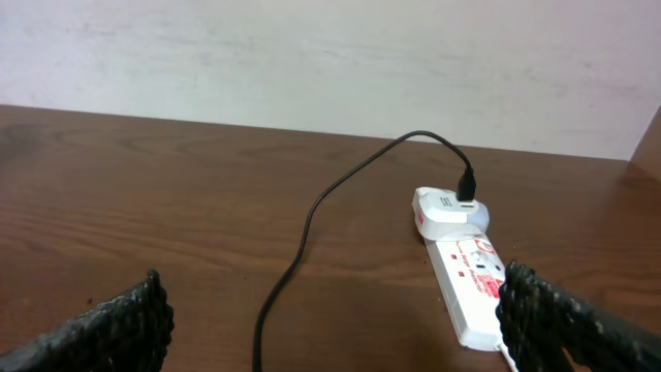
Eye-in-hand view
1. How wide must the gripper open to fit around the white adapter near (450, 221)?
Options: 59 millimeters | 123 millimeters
59 millimeters
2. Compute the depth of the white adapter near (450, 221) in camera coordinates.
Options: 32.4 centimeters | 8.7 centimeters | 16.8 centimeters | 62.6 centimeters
32.4 centimeters
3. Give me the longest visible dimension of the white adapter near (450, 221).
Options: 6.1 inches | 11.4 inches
6.1 inches
